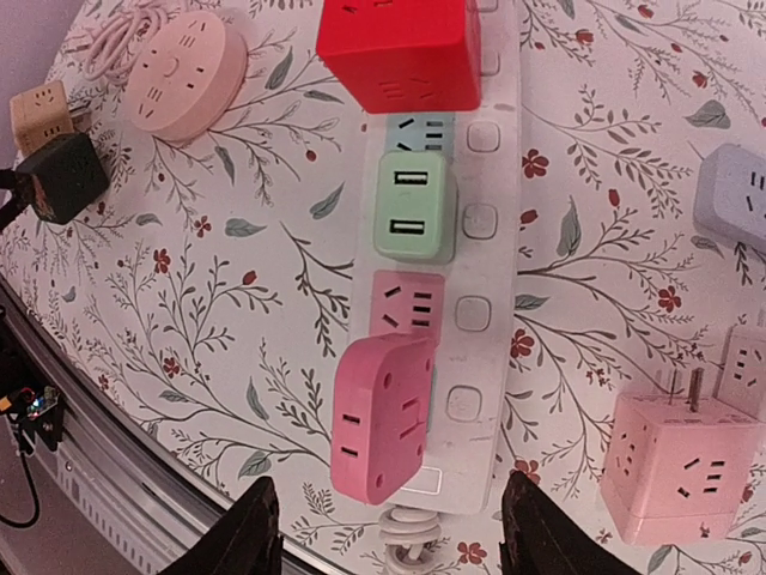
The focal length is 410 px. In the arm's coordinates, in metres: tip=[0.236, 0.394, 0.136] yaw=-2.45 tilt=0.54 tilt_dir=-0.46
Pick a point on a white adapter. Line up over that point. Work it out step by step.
White adapter: pixel (730, 203)
Going straight down, the gripper lands at: (437, 409)
Gap right in the picture ≈ 0.155 m
Gap up in the picture ≈ 0.092 m
Picture right, in the arm's axes = (cos(yaw), sin(yaw)) = (cos(-2.45), sin(-2.45)) = (-0.770, -0.638)
Picture up, in the arm's axes = (-sin(yaw), cos(yaw)) = (0.638, -0.770)
Move = gap right × picture right + gap up × picture up = 0.155 × (-0.770, -0.638) + 0.092 × (0.638, -0.770) = (-0.061, -0.170) m
New position = tip + move = (0.236, 0.394) + (-0.061, -0.170) = (0.175, 0.224) m
Distance to move = √((-0.061)² + (-0.170)²) = 0.181 m
Lined up to begin with (within 0.02 m)? 0.181 ≥ 0.02, so no
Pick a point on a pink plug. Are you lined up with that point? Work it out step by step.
Pink plug: pixel (384, 376)
Going straight down, the gripper lands at: (437, 409)
Gap right in the picture ≈ -0.012 m
Gap up in the picture ≈ 0.023 m
Picture right, in the arm's axes = (cos(yaw), sin(yaw)) = (cos(-2.45), sin(-2.45)) = (-0.770, -0.638)
Picture up, in the arm's axes = (-sin(yaw), cos(yaw)) = (0.638, -0.770)
Move = gap right × picture right + gap up × picture up = -0.012 × (-0.770, -0.638) + 0.023 × (0.638, -0.770) = (0.024, -0.010) m
New position = tip + move = (0.236, 0.394) + (0.024, -0.010) = (0.260, 0.384) m
Distance to move = √(0.024² + (-0.010)²) = 0.026 m
Lined up (within 0.02 m)? 0.026 ≥ 0.02, so no
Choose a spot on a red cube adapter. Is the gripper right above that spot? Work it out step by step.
Red cube adapter: pixel (402, 54)
Going straight down, the gripper lands at: (437, 409)
Gap right in the picture ≈ 0.000 m
Gap up in the picture ≈ 0.141 m
Picture right, in the arm's axes = (cos(yaw), sin(yaw)) = (cos(-2.45), sin(-2.45)) = (-0.770, -0.638)
Picture up, in the arm's axes = (-sin(yaw), cos(yaw)) = (0.638, -0.770)
Move = gap right × picture right + gap up × picture up = 0.000 × (-0.770, -0.638) + 0.141 × (0.638, -0.770) = (0.090, -0.109) m
New position = tip + move = (0.236, 0.394) + (0.090, -0.109) = (0.326, 0.285) m
Distance to move = √(0.090² + (-0.109)²) = 0.141 m
Lined up (within 0.02 m)? 0.141 ≥ 0.02, so no
